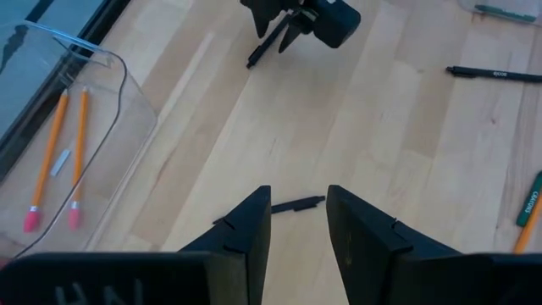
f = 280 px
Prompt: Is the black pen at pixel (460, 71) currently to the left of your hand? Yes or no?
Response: no

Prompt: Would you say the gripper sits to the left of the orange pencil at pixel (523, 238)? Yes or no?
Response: yes

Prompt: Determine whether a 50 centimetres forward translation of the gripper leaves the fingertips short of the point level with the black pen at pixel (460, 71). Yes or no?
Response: no

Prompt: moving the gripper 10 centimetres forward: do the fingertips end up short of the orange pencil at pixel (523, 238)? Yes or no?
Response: yes

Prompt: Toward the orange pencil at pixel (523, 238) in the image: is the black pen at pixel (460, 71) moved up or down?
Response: down

